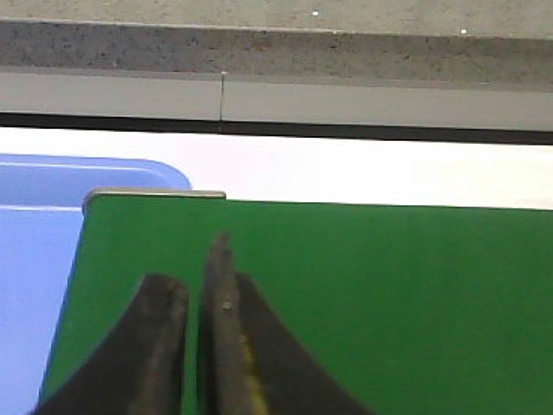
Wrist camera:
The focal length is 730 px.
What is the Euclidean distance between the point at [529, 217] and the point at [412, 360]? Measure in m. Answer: It comes to 0.134 m.
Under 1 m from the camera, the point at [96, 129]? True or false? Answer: True
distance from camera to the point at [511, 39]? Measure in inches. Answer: Looks like 22.3 in.
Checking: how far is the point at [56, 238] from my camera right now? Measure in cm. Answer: The camera is 48.2 cm from the point at [56, 238].
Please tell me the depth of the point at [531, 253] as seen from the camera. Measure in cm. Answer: Maybe 40.1 cm.
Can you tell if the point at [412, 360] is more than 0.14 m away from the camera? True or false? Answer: True
